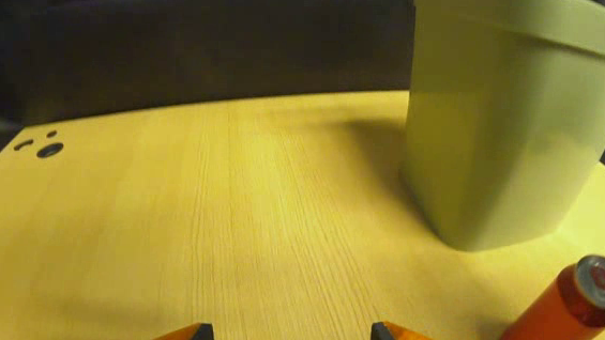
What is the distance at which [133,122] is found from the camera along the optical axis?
0.554 meters

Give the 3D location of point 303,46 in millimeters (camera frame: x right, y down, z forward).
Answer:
(4, -239, 550)

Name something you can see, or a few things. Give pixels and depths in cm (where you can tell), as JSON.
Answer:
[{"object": "pale green garbage bin", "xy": [512, 126], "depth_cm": 23.2}, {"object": "red pop can", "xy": [563, 317]}, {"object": "wooden desktop", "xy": [201, 212], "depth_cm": 37.0}]

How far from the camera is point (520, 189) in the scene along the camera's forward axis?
269 mm

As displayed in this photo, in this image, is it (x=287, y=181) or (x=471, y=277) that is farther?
(x=287, y=181)

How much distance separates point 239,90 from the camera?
23.44 inches

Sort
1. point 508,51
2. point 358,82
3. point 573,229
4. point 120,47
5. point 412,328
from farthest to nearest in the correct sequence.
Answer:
point 358,82, point 120,47, point 573,229, point 412,328, point 508,51

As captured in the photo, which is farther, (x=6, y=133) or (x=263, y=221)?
(x=6, y=133)

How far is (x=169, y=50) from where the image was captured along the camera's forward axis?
20.00 inches

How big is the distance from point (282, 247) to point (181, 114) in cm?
36.7

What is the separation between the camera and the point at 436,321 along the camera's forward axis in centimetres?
25.5

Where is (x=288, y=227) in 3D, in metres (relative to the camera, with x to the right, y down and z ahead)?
(-0.014, 0.069, 0.357)

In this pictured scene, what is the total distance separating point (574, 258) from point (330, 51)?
51.8cm

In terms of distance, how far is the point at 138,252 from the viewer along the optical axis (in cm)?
31.4

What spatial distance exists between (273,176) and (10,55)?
0.541 metres

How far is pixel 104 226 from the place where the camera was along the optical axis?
34.0 cm

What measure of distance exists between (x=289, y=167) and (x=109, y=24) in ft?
1.290

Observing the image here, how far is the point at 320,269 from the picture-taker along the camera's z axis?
1.009 ft
